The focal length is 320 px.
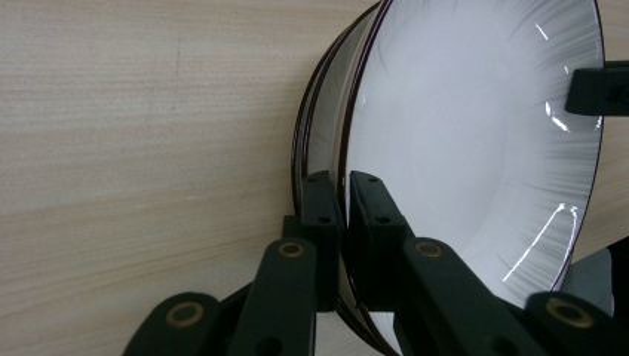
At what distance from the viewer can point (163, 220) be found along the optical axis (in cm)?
13.1

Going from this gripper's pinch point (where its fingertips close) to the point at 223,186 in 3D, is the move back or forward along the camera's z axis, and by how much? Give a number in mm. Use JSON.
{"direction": "forward", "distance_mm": 29}

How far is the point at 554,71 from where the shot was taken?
6.92 inches

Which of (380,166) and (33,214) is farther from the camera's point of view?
(380,166)

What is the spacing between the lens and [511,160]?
18.8cm

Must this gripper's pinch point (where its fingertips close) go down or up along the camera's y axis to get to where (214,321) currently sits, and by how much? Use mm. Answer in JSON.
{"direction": "down", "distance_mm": 17}

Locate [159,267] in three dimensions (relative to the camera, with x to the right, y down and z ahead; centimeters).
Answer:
(-6.3, 3.6, 12.9)

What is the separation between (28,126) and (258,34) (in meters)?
0.10

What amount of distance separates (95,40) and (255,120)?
0.226 feet

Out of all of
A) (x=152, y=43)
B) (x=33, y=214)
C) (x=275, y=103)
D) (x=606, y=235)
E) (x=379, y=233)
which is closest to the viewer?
(x=379, y=233)

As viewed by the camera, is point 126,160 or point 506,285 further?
point 506,285

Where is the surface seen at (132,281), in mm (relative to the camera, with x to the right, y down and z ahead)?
(-71, 40, 125)

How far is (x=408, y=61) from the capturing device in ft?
0.51

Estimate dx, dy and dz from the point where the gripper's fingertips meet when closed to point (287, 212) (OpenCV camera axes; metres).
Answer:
(-0.023, 0.009, 0.042)

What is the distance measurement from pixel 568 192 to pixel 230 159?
198 millimetres

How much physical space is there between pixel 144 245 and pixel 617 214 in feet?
1.28

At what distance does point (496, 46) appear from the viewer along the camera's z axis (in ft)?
0.55

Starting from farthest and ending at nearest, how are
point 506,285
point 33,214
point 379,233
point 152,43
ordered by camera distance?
1. point 506,285
2. point 152,43
3. point 33,214
4. point 379,233

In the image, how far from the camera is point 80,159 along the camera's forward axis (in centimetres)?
12.0

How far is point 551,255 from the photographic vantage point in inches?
7.28

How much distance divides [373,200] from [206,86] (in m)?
0.10

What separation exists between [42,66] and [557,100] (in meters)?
0.25

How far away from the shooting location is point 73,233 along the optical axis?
0.385 feet

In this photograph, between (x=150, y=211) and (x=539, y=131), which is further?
(x=539, y=131)

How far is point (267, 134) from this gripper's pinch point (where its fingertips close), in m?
0.06

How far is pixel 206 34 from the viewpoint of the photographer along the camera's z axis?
0.470 feet

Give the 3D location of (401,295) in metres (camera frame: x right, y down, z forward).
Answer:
(0.020, 0.027, 0.074)
